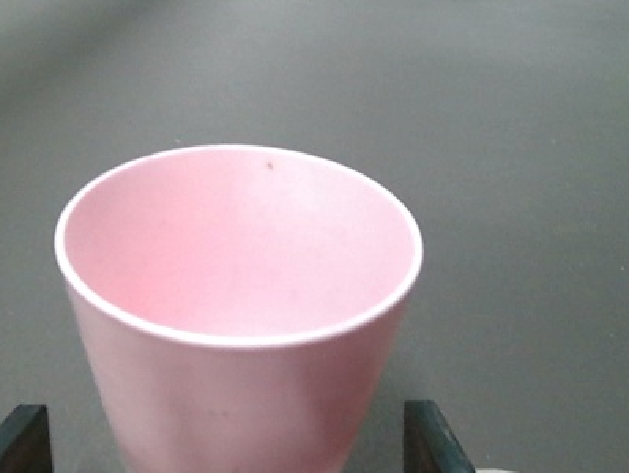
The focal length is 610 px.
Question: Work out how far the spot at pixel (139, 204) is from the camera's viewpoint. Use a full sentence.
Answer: From the look of it, the spot at pixel (139, 204) is 152 mm from the camera.

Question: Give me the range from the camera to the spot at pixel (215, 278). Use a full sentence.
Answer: The distance between the lens and the spot at pixel (215, 278) is 175 mm.

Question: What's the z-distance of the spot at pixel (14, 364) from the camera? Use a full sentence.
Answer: The scene depth at the spot at pixel (14, 364) is 194 mm.

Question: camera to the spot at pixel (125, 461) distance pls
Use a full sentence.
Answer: The camera is separated from the spot at pixel (125, 461) by 146 mm.

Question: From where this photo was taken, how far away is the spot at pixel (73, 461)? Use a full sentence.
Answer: In camera coordinates, the spot at pixel (73, 461) has a depth of 168 mm.

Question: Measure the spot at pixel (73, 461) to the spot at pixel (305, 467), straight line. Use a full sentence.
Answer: Measured point to point, the spot at pixel (73, 461) and the spot at pixel (305, 467) are 76 mm apart.

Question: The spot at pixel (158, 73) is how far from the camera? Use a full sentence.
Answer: The camera sees the spot at pixel (158, 73) at a depth of 445 mm.

